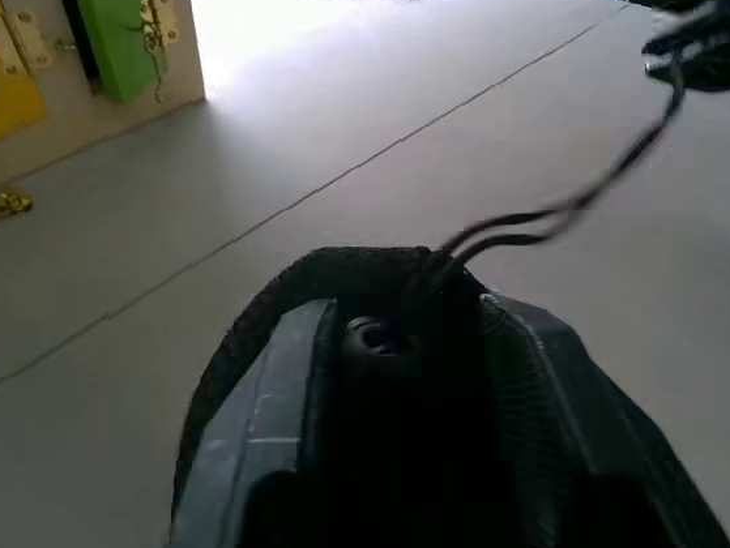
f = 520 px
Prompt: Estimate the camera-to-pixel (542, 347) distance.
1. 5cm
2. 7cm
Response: 2. 7cm

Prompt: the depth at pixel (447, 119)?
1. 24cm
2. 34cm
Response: 2. 34cm

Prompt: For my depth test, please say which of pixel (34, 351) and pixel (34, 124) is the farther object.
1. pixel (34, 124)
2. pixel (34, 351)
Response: 1. pixel (34, 124)

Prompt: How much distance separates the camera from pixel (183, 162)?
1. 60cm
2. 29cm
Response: 2. 29cm

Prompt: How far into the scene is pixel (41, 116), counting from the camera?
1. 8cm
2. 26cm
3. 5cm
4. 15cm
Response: 2. 26cm

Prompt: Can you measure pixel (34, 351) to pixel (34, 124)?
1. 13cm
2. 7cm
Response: 1. 13cm

